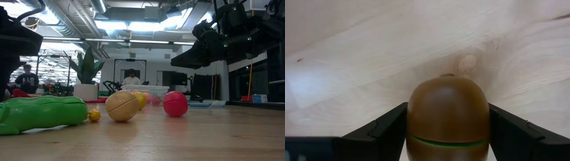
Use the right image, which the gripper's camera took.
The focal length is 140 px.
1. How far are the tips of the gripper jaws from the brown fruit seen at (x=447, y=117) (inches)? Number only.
1.4
